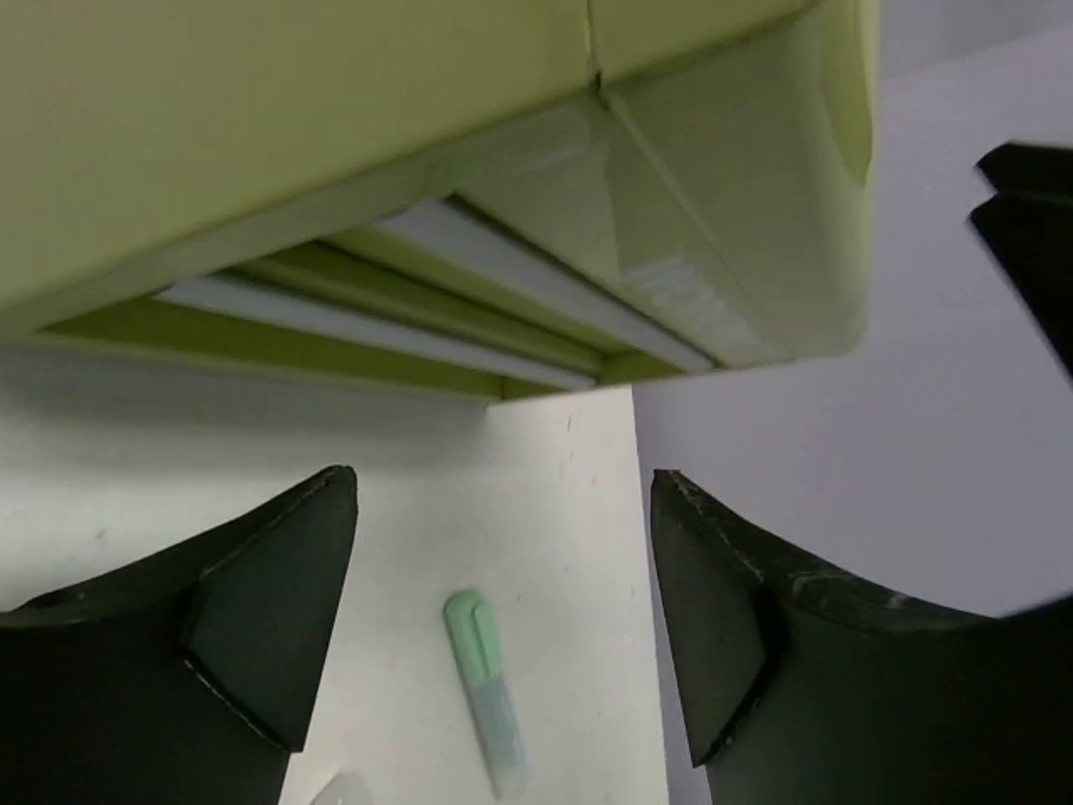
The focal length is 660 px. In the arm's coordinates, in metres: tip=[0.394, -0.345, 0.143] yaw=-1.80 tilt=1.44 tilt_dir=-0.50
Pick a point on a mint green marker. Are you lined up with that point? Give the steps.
Mint green marker: pixel (466, 611)
Spot straight below the gripper: (141, 527)
Error right in the image: about 0.172 m
Error up in the image: about -0.011 m
Image right, in the arm's axes = (cos(yaw), sin(yaw)) = (cos(-1.80), sin(-1.80)) = (-0.227, -0.974)
Image up, in the arm's axes = (-sin(yaw), cos(yaw)) = (0.974, -0.227)
Move = error right * image right + error up * image up = 0.172 * (-0.227, -0.974) + (-0.011) * (0.974, -0.227) = (-0.050, -0.165) m
New position = tip + move = (0.394, -0.345) + (-0.050, -0.165) = (0.344, -0.510) m
Distance to move = sqrt((-0.050)^2 + (-0.165)^2) = 0.172 m
Lined up (within 0.02 m)? 0.172 >= 0.02, so no
